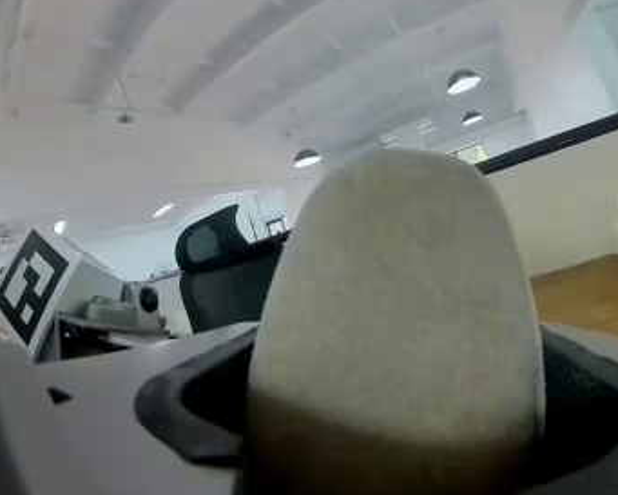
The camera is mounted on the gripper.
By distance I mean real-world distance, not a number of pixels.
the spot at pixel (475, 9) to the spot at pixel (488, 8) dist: 215 mm
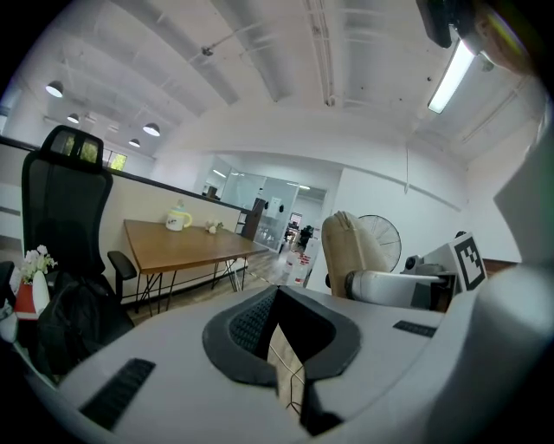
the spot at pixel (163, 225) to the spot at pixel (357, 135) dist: 2758 mm
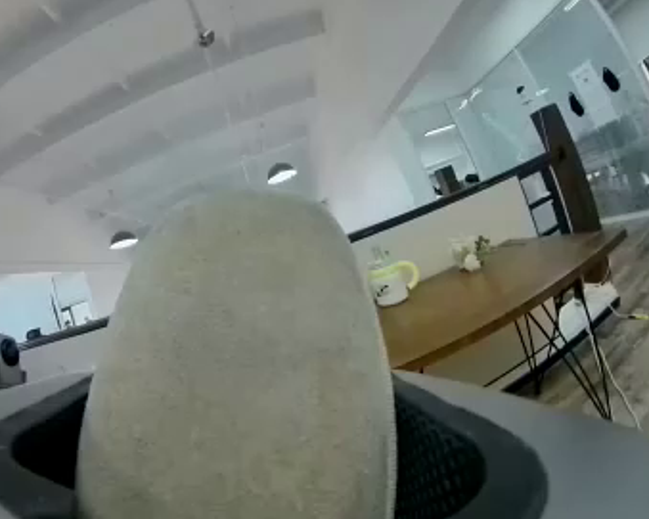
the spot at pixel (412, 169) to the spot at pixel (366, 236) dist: 3031 mm
